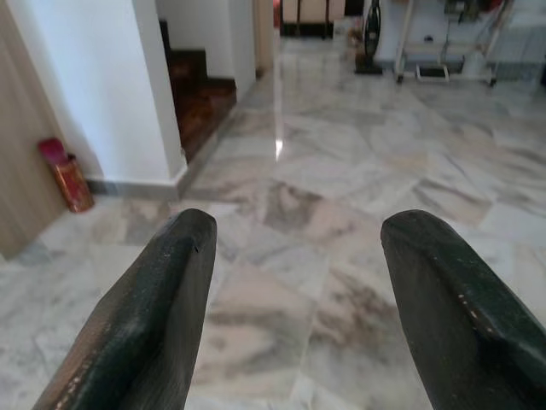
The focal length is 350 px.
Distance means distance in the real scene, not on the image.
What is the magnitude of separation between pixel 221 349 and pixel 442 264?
931mm

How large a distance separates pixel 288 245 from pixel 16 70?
1.069 meters

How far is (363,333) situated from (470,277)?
0.957 meters

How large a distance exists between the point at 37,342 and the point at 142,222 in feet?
1.684

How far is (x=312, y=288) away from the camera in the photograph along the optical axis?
1060mm

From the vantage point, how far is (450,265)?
0.228ft

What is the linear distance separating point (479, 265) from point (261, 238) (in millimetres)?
1178

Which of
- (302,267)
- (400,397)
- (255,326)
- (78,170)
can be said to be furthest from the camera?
(78,170)

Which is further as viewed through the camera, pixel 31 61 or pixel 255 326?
pixel 31 61

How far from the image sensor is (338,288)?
1058 millimetres

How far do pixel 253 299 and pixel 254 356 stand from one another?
0.178 meters

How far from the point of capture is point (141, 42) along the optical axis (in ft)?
3.561

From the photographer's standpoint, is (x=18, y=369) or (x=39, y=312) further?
(x=39, y=312)

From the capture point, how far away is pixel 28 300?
3.422 ft

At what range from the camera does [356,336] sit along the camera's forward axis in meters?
0.933

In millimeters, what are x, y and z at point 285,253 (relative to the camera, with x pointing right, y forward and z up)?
(36, 1182, -158)

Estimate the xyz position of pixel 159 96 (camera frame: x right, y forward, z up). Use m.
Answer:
(-0.410, 1.229, 0.394)

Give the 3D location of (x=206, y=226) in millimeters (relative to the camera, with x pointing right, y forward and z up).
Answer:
(-18, 89, -5)

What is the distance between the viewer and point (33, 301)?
103.9cm

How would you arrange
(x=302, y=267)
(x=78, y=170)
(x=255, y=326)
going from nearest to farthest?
(x=255, y=326), (x=302, y=267), (x=78, y=170)

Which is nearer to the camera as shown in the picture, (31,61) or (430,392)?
(430,392)

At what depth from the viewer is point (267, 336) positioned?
0.938 metres

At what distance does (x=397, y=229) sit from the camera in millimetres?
93
